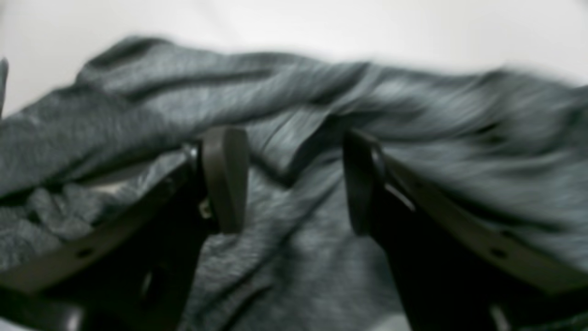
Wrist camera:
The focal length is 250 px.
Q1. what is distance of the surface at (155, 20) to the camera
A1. The surface at (155, 20) sits about 22.5 centimetres away.

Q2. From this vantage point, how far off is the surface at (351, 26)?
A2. Roughly 20.7 centimetres.

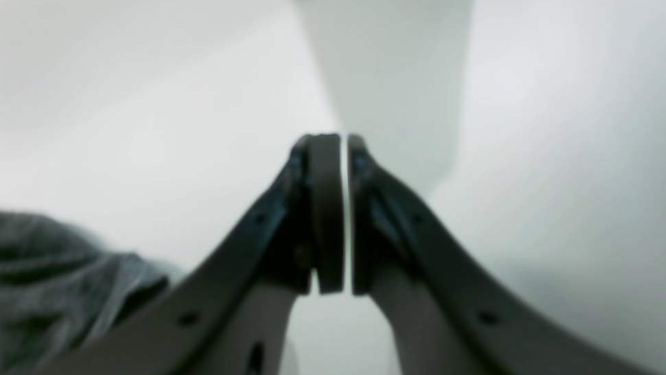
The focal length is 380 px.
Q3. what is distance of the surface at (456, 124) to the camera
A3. The surface at (456, 124) sits about 23.5 centimetres away.

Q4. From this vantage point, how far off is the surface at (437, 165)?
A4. Roughly 22.4 centimetres.

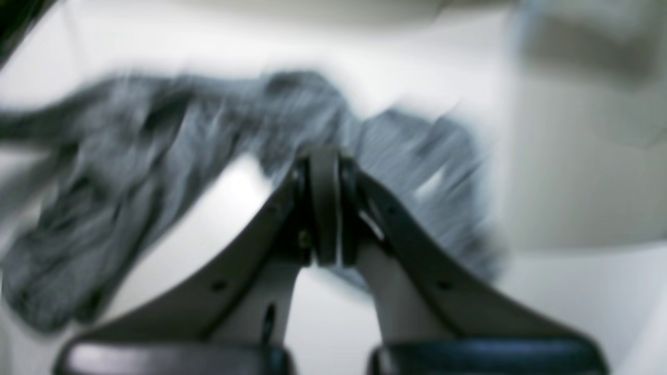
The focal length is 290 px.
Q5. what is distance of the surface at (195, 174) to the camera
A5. The surface at (195, 174) sits about 32.5 centimetres away.

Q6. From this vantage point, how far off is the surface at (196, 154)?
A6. Roughly 33.5 centimetres.

